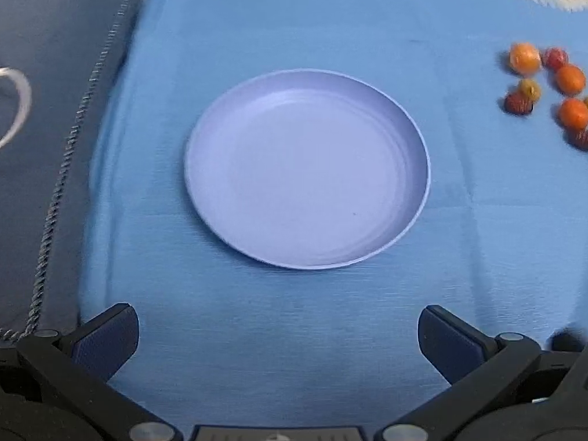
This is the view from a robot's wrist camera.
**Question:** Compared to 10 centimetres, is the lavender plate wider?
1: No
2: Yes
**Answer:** 2

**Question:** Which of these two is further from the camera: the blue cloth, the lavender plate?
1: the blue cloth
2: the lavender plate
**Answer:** 2

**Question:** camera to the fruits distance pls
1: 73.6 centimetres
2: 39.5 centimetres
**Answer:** 2

